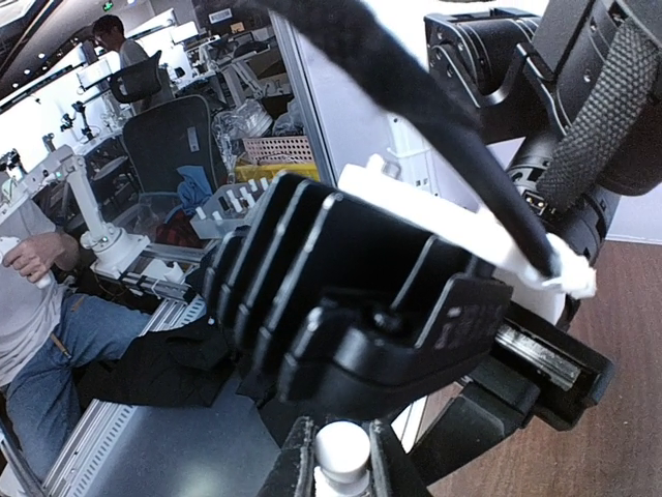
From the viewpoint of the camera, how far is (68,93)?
7.845ft

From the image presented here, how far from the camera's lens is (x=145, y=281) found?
0.748 meters

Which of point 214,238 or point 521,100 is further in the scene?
point 214,238

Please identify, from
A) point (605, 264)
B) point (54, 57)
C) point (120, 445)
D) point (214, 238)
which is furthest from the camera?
point (54, 57)

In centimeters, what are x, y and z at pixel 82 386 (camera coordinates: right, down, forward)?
(-72.8, 40.3, 77.0)

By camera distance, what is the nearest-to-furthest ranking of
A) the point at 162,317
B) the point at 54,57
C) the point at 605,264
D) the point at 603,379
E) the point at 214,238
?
1. the point at 603,379
2. the point at 605,264
3. the point at 162,317
4. the point at 214,238
5. the point at 54,57

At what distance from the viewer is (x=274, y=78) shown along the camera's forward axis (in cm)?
114.9

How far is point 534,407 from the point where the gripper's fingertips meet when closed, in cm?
6.5

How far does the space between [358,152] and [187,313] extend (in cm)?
48.1

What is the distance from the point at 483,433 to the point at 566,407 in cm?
3.3

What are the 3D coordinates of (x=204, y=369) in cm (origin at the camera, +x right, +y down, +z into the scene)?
(-20.7, 19.3, 50.4)

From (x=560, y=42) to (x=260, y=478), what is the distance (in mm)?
520

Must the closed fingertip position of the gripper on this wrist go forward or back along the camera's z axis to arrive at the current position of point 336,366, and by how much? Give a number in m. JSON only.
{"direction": "back", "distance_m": 0.055}

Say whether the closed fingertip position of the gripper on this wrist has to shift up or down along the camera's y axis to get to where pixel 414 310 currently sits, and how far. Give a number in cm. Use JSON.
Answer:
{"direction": "up", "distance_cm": 4.6}

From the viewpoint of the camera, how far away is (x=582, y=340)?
42.5 centimetres

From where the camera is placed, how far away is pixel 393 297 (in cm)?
4.6

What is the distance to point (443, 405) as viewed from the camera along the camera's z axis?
1.384 ft

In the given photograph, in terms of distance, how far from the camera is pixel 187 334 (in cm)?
57.6

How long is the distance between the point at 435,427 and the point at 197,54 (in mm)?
4210

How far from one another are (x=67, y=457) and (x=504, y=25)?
838 mm

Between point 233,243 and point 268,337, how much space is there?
0.051 ft

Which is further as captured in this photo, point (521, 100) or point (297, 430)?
point (521, 100)

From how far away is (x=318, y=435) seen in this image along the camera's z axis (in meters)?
0.086

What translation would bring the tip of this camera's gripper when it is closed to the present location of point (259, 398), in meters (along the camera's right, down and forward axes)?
(-0.105, 0.150, 0.344)

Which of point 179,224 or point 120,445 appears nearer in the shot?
point 120,445

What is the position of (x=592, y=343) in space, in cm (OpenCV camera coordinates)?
(38.3, 14.5, 41.4)

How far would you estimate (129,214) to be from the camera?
51.56 inches
